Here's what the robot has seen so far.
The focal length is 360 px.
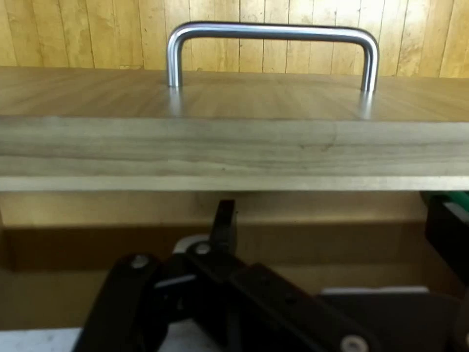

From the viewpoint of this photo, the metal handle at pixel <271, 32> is 17.5 cm away.
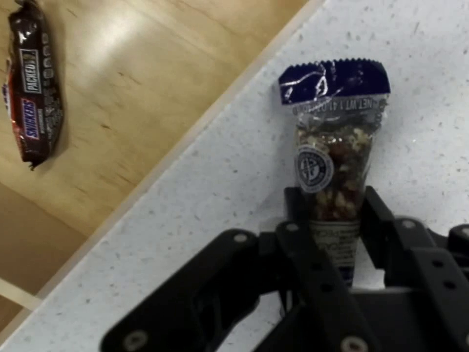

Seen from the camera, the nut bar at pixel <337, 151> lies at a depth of 13.7 cm.
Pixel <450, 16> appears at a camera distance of 15.8 cm.
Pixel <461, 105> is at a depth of 17.5 cm.
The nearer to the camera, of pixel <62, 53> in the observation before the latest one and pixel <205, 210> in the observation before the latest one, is pixel <205, 210> in the observation before the latest one.
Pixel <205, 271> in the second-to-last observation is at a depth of 10.6 cm.
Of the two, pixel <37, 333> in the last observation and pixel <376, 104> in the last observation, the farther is pixel <37, 333> in the last observation.
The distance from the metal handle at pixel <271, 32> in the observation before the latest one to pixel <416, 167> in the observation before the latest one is 9.5 cm.
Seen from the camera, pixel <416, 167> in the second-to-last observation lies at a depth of 12.9 cm.
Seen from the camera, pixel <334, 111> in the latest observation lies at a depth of 13.6 cm.
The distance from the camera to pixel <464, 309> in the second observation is 7.6 cm.
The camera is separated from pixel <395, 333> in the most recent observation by 8.1 cm.
